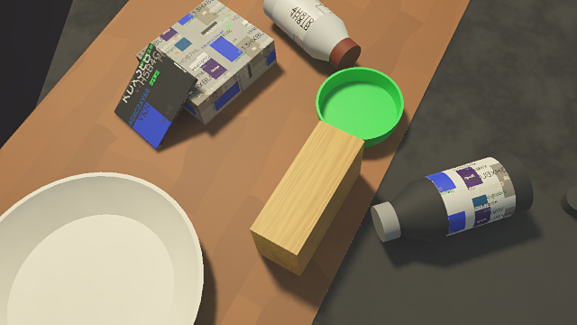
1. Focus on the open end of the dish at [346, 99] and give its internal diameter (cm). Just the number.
7.5
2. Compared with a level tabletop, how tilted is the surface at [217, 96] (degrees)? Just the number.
89
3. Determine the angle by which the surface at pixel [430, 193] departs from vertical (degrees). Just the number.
83
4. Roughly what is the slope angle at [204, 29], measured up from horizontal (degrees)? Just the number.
0
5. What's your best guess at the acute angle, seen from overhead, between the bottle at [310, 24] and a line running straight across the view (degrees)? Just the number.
51
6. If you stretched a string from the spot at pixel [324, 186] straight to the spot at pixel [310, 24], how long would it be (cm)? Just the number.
17.7
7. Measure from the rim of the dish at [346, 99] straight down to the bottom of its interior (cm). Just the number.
1.6
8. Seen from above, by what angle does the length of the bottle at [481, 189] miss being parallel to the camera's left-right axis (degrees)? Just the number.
17
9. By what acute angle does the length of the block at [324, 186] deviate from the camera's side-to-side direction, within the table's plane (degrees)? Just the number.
60
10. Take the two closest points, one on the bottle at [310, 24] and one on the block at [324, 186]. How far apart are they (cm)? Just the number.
8.3
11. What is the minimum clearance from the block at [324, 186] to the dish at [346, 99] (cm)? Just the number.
1.4
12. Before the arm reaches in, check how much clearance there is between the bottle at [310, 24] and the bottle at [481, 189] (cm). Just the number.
13.6
